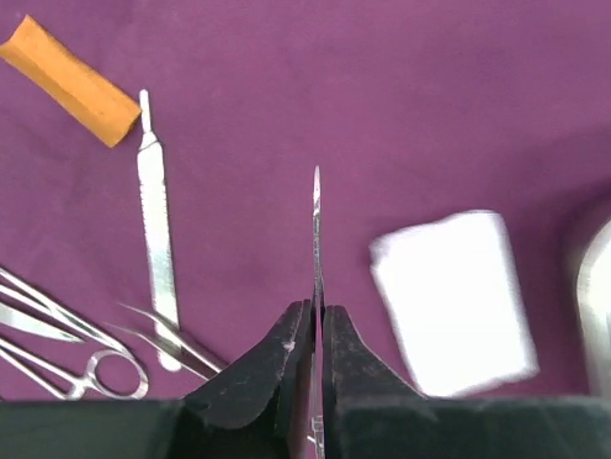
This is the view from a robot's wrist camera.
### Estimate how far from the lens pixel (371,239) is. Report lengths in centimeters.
Maybe 20.4 centimeters.

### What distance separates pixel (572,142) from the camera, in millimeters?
Depth: 186 millimeters.

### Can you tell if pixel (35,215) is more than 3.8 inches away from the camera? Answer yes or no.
Yes

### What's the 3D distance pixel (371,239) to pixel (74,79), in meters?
~0.136 meters

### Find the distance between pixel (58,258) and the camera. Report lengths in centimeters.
Depth: 22.1 centimeters.

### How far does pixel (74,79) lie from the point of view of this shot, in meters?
Around 0.202 meters.

